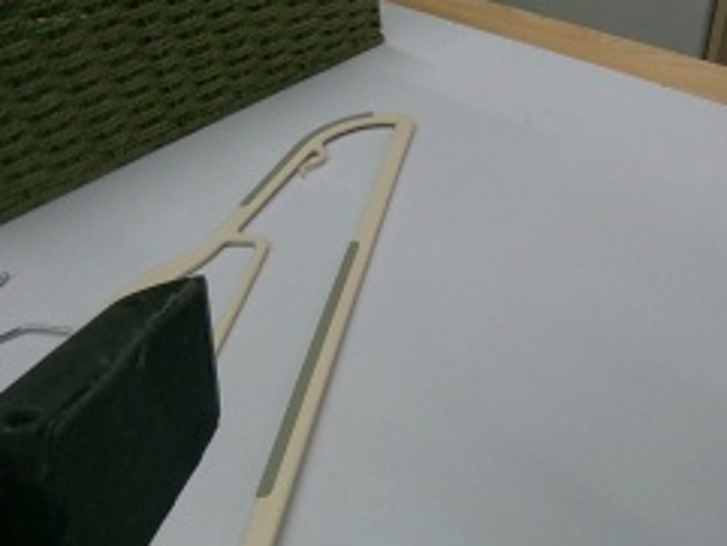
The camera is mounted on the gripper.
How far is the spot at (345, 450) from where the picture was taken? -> Maybe 26.5 cm.
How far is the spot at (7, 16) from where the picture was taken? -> Maybe 37.0 cm.
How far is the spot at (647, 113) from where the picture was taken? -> Maybe 41.4 cm.
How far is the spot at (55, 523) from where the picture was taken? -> Maybe 6.5 cm.
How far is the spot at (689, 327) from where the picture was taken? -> Maybe 28.1 cm.
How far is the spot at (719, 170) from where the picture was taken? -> Maybe 35.9 cm.
